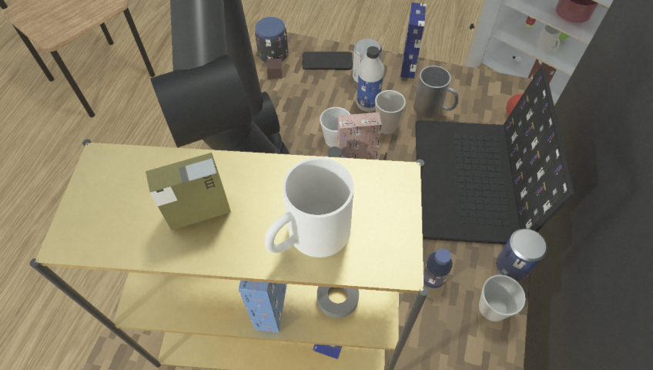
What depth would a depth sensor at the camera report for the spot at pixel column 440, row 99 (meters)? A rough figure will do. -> Its depth is about 1.3 m.
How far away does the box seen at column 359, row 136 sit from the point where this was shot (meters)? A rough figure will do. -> Looks like 1.1 m.
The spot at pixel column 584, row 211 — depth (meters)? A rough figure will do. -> The spot at pixel column 584, row 211 sits about 1.0 m away.
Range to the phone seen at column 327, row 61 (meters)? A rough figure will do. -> Depth: 1.4 m.
